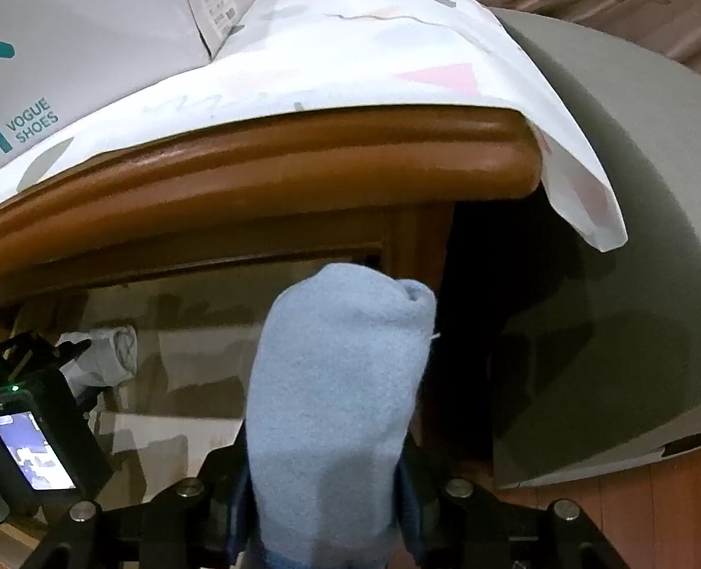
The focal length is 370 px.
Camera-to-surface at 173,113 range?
9.6 centimeters.
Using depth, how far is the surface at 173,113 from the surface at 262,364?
8.1 centimeters.
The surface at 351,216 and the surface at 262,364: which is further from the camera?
The surface at 351,216.
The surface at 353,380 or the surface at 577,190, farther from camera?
The surface at 577,190.
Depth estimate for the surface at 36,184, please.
9.2 centimeters.
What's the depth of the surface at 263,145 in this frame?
9.0 centimeters.
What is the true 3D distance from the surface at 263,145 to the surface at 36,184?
8.9 centimeters.
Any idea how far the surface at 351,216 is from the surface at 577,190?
8.7 centimeters.
